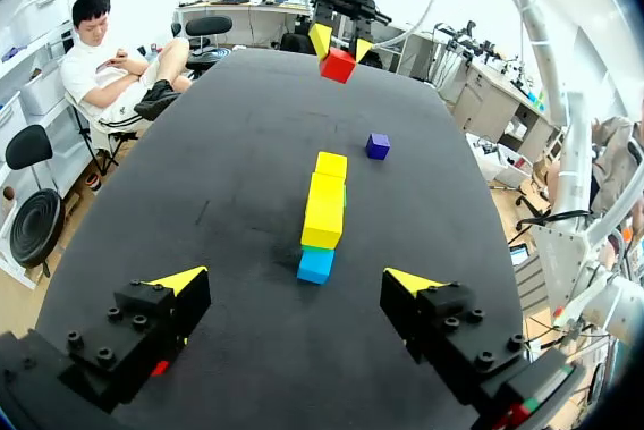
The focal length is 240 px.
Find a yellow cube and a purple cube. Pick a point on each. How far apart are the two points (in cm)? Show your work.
Yellow cube: pixel (330, 162), depth ~ 24.1 cm
Purple cube: pixel (378, 145), depth ~ 36.5 cm
Offset in the image plane ~ 10.6 cm
Depth offset = 36.5 - 24.1 = 12.4 cm
Total distance = sqrt(offset in the image plane**2 + depth offset**2) = sqrt(10.6**2 + 12.4**2) = 16.3 cm
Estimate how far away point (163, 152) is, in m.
0.349
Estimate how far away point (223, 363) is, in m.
0.175
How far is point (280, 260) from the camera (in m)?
0.258
